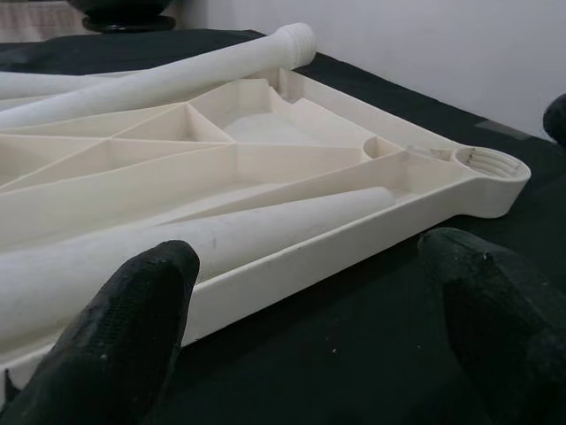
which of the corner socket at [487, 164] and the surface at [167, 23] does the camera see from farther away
The surface at [167, 23]
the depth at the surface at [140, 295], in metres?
0.069 m
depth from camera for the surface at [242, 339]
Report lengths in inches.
7.2 in
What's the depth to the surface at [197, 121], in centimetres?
32.9 cm
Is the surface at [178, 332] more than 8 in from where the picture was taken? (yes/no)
No
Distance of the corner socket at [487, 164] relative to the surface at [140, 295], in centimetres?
28.9 cm
